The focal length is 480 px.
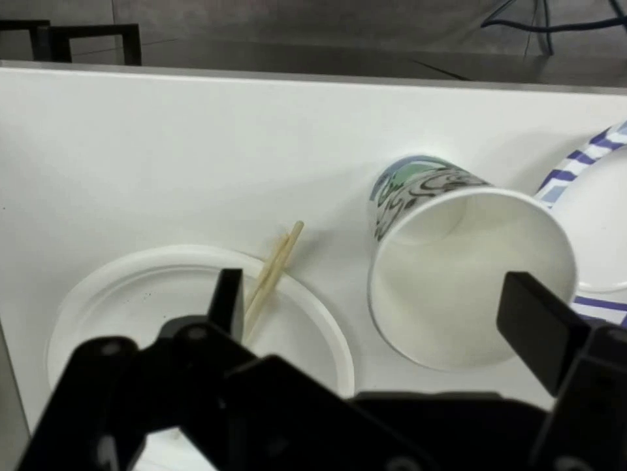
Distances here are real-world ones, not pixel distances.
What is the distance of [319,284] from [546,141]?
0.546 feet

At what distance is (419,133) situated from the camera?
0.960 ft

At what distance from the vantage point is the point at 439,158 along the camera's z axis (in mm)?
298

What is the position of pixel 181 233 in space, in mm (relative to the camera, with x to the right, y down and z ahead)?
(-89, -2, 317)

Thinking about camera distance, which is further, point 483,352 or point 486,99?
point 486,99

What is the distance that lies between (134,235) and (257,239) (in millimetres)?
84

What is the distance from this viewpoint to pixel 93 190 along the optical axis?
12.00 inches

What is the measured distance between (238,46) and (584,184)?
84.6cm

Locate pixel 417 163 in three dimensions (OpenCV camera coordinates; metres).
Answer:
(0.059, -0.041, 0.277)

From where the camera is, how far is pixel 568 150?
0.980ft

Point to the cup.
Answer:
[466,288]

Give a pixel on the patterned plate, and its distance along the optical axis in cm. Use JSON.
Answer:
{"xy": [597, 150], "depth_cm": 26.3}

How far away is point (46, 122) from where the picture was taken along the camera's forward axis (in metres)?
0.287

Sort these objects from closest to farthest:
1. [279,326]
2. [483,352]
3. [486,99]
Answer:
[483,352]
[486,99]
[279,326]

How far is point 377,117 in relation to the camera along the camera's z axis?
0.947 feet

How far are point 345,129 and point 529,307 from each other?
17.4 centimetres

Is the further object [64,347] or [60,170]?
[64,347]

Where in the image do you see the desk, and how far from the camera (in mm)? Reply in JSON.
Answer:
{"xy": [172, 150], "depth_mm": 295}

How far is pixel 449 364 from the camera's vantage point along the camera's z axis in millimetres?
239

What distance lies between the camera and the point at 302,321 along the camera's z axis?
335 millimetres
